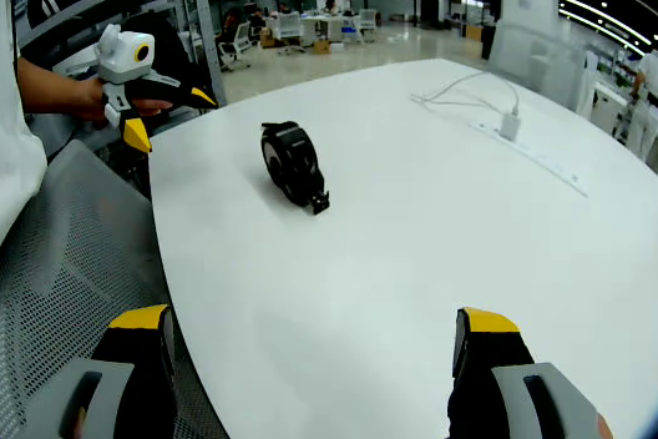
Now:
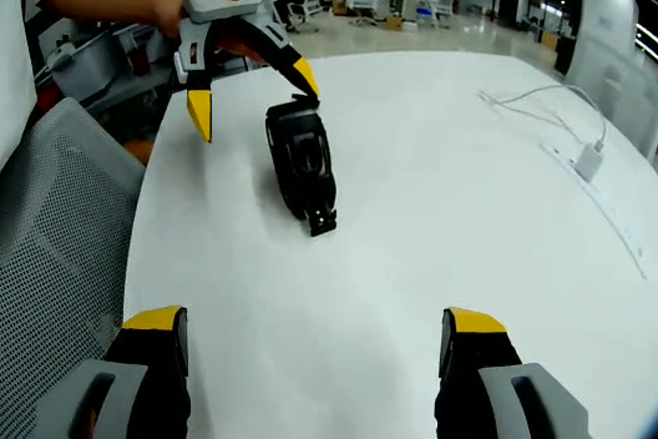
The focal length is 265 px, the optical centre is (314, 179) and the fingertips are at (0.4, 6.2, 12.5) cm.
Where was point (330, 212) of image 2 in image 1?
[324, 194]
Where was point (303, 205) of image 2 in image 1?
[304, 193]
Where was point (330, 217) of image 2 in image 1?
[325, 198]
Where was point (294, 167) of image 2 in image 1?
[295, 166]
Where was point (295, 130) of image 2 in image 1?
[292, 140]
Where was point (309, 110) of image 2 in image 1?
[295, 127]
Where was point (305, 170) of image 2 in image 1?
[304, 166]
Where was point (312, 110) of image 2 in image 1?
[296, 127]
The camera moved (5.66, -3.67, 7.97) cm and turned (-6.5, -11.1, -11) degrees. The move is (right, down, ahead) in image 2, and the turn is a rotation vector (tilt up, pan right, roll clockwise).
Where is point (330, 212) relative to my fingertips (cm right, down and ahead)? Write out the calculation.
In image 1: (324, 194)
Lens distortion: small
Without the rotation = (324, 194) rotated by (6.5, 11.1, 11) degrees = (376, 171)
Parallax in x = 376 − 330 = 46 px
Pixels from centre = 376 − 314 = 62 px
Depth = (focal length × move right − pixels from centre × move ahead) / parallax = (265 × 5.66 − 62 × 7.97) / 46 = (1499.9 − 494.14) / 46 = 1005.76 / 46 = 21.9 cm
Right of the camera = (x − centre x) × depth / focal length = (330 − 314) × 21.9 / 265 = 1.3 cm
Down from the camera = (y − centre y) × depth / focal length = (212 − 179) × 21.9 / 265 = 2.7 cm
From the fingertips = (right, down, depth) − fingertips = (1.3, 2.7, 21.9) − (0.4, 6.2, 12.5) = (0.9, -3.5, 9.4) cm
Between the fingers? no
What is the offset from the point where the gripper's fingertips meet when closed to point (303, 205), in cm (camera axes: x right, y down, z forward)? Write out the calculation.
In image 1: (304, 193)
Lens distortion: small
Without the rotation = (304, 193) rotated by (6.5, 11.1, 11) degrees = (356, 166)
Parallax in x = 356 − 303 = 53 px
Pixels from centre = 356 − 314 = 42 px
Depth = (focal length × move right − pixels from centre × move ahead) / parallax = (265 × 5.66 − 42 × 7.97) / 53 = (1499.9 − 334.74) / 53 = 1165.16 / 53 = 22.0 cm
Right of the camera = (x − centre x) × depth / focal length = (303 − 314) × 22.0 / 265 = -0.9 cm
Down from the camera = (y − centre y) × depth / focal length = (205 − 179) × 22.0 / 265 = 2.2 cm
From the fingertips = (right, down, depth) − fingertips = (-0.9, 2.2, 22.0) − (0.4, 6.2, 12.5) = (-1.3, -4.0, 9.5) cm
Between the fingers? no
